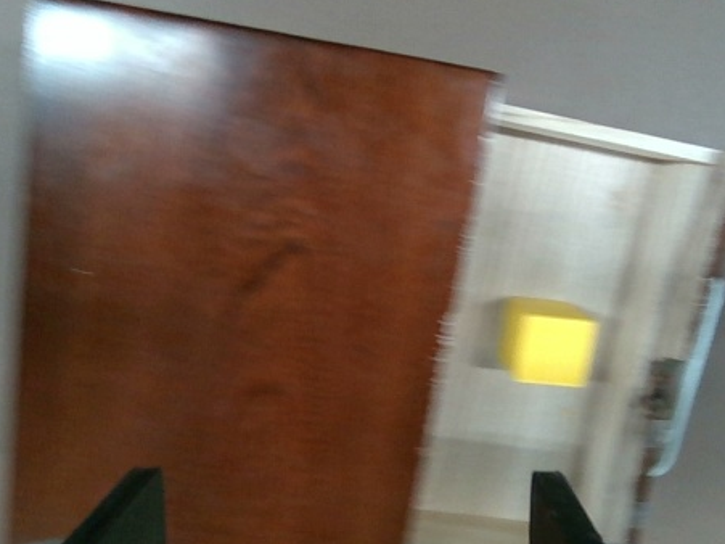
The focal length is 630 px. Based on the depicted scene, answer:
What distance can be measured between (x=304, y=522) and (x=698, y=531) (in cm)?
46.8

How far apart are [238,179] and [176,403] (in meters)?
0.14

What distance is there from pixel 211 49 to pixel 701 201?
1.068 ft

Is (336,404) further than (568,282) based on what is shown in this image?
No

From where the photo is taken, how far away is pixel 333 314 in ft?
1.22

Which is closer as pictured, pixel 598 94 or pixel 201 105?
pixel 201 105

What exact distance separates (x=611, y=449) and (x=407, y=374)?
196 mm

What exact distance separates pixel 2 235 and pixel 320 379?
377 millimetres

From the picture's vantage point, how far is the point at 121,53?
0.34 metres

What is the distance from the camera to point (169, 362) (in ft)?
1.24

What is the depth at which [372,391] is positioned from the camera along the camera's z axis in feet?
1.25

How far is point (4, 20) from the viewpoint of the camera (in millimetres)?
542

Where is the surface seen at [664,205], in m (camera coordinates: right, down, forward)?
(0.218, -0.048, 0.440)

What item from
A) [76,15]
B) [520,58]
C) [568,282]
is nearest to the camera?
[76,15]

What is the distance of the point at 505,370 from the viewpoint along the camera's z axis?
1.617 feet

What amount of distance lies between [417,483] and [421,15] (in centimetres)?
38.4

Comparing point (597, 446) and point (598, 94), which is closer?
point (597, 446)

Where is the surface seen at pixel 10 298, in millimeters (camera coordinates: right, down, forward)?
(-328, 25, 590)

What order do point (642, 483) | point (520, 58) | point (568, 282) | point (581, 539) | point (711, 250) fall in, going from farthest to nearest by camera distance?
1. point (520, 58)
2. point (568, 282)
3. point (642, 483)
4. point (711, 250)
5. point (581, 539)

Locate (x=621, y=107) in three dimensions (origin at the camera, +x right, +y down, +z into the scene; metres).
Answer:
(0.234, -0.149, 0.551)

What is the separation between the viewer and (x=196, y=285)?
36.8 centimetres

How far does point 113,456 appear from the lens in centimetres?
39.1

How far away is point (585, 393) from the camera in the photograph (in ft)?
1.63
